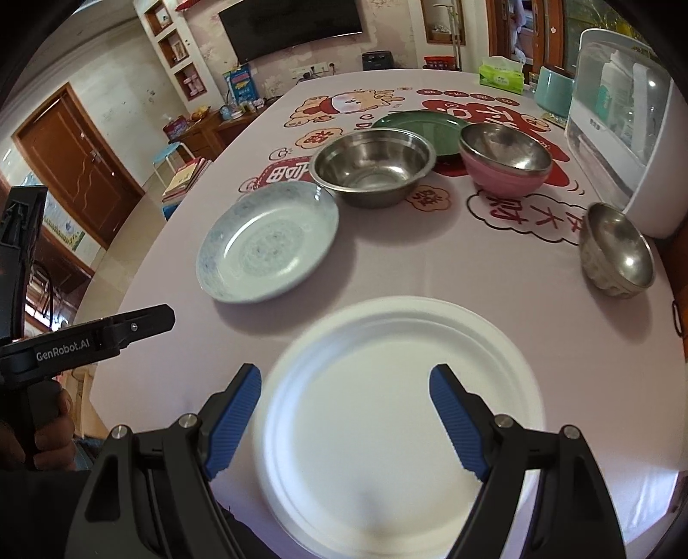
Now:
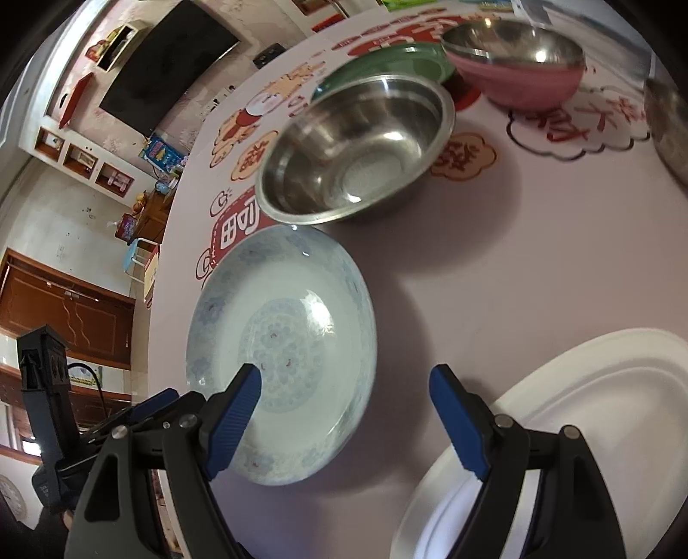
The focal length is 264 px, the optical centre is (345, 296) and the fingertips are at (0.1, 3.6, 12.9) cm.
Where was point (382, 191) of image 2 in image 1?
[366, 188]
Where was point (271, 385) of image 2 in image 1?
[257, 261]
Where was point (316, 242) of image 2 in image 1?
[326, 201]
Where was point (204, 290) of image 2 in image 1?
[245, 197]
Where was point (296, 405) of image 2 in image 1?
[265, 274]
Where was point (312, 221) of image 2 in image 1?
[330, 186]
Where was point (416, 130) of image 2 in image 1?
[412, 173]
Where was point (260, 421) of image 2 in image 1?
[237, 276]
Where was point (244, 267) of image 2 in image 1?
[278, 196]
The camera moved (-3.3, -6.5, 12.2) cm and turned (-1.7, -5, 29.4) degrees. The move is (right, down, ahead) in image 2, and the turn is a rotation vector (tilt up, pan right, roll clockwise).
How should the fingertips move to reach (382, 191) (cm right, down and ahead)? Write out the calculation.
In image 1: (366, 188)
Lens distortion: too large to triangulate
Depth by eye: about 12.1 cm
Right of the camera: about 1.8 cm
Down from the camera: about -5.1 cm
From the fingertips = (right, down, depth) - fingertips = (1.8, -5.1, 12.1) - (0.1, 3.6, 12.9) = (1.7, -8.7, -0.8) cm
Would closing now pinch that exact spot? no
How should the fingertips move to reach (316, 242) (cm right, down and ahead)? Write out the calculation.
In image 1: (326, 201)
Lens distortion: too large to triangulate
Depth by eye: about 16.4 cm
Right of the camera = (x - centre x) * depth / focal length = (316 - 345) * 16.4 / 264 = -1.8 cm
Down from the camera = (y - centre y) * depth / focal length = (242 - 296) * 16.4 / 264 = -3.4 cm
From the fingertips = (right, down, depth) - fingertips = (-1.8, -3.4, 16.4) - (0.1, 3.6, 12.9) = (-1.9, -7.0, 3.5) cm
Would closing now pinch that exact spot? no
